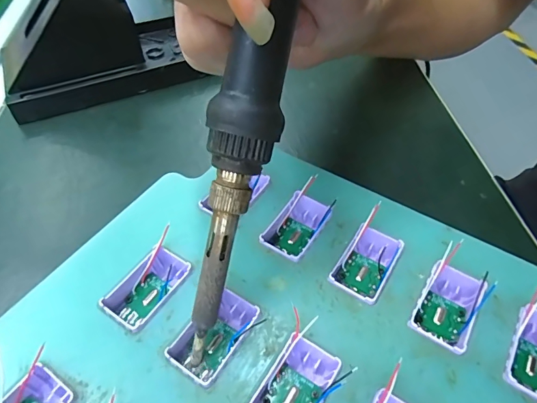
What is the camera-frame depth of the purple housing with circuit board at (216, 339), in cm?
13.6
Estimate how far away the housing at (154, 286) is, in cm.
14.8
